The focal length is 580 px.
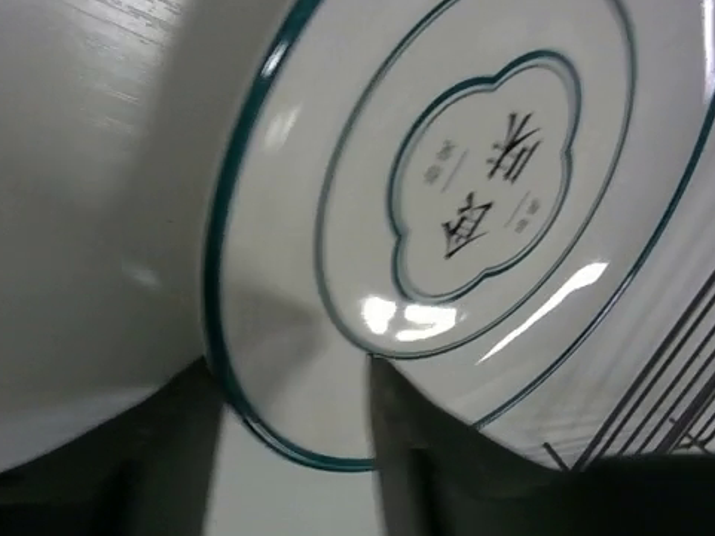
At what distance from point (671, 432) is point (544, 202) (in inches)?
12.50

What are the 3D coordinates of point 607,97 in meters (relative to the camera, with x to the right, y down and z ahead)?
(0.075, -0.052, 0.183)

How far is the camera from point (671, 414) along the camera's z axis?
404 millimetres

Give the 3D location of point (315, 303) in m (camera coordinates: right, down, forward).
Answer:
(-0.011, 0.009, 0.150)

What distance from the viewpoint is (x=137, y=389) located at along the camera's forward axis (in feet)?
0.45

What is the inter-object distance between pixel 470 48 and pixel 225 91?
0.06 meters

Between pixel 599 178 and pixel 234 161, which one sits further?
pixel 599 178

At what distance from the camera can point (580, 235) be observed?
0.22 meters

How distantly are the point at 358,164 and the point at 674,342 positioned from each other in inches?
10.68

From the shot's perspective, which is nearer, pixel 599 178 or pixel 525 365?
pixel 599 178

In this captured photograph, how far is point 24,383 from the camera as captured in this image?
0.12 meters

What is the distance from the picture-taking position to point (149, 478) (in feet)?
0.25

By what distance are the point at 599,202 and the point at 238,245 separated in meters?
0.14

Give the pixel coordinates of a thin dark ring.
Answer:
(491,161)

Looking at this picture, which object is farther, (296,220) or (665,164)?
(665,164)

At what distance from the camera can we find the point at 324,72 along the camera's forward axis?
121 mm

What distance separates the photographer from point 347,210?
0.14 meters

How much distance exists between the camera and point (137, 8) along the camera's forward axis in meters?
0.10
